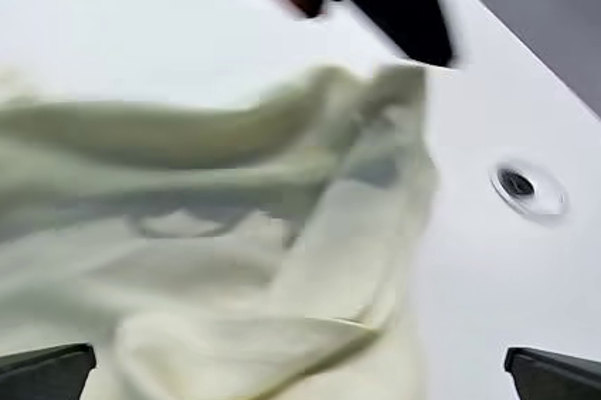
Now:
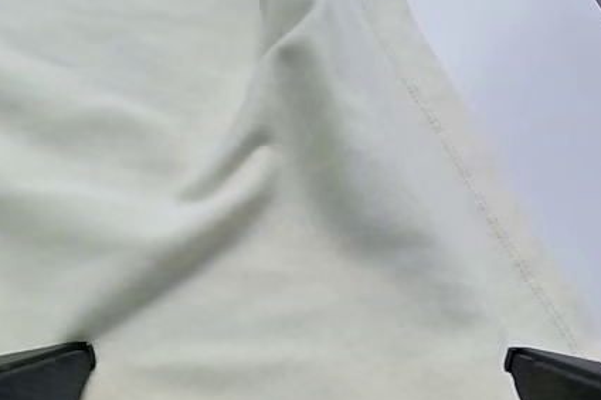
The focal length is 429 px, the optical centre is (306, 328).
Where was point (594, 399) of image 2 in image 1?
on the gripper
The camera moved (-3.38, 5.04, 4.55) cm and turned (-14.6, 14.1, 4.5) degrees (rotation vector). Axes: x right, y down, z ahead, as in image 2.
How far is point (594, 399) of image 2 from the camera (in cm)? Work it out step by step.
Match in image 1: it moves with the camera, so can't triangulate
Depth ≈ 7.0 cm
